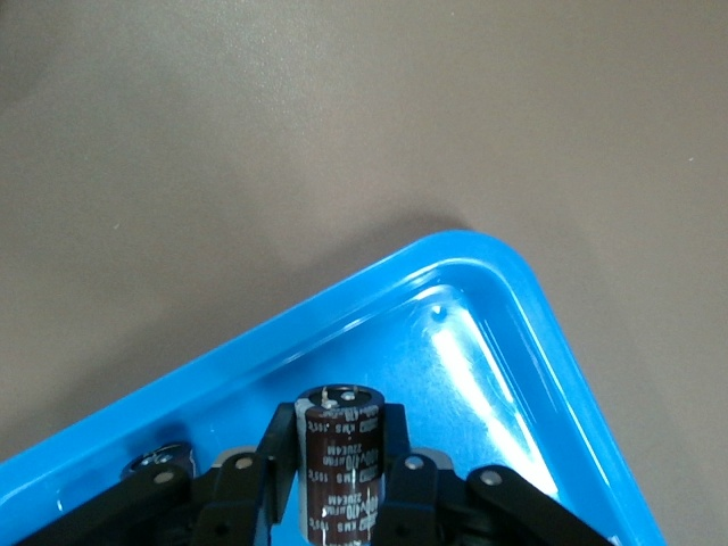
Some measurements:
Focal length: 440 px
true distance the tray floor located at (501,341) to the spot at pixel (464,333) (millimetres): 17
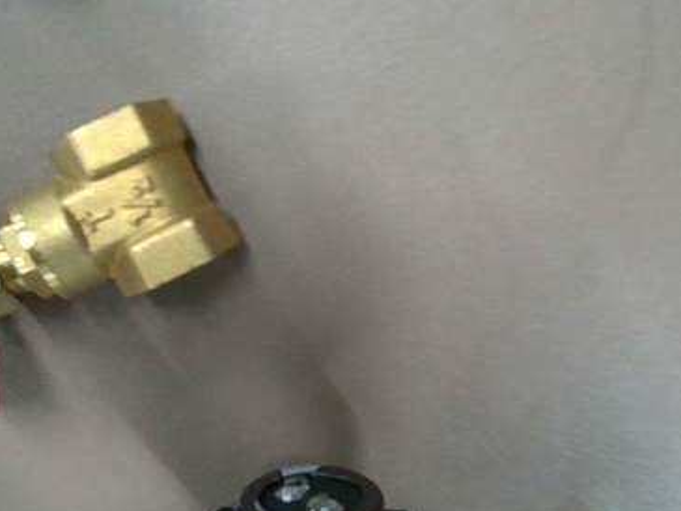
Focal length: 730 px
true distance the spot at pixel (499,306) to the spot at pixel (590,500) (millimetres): 55
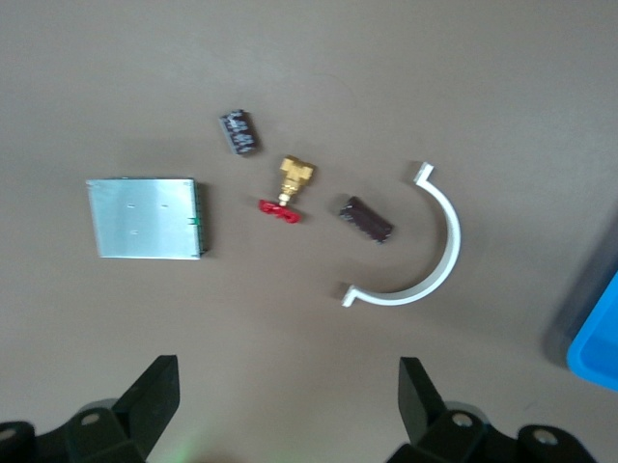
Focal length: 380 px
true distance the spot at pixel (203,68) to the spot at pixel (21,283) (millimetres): 401
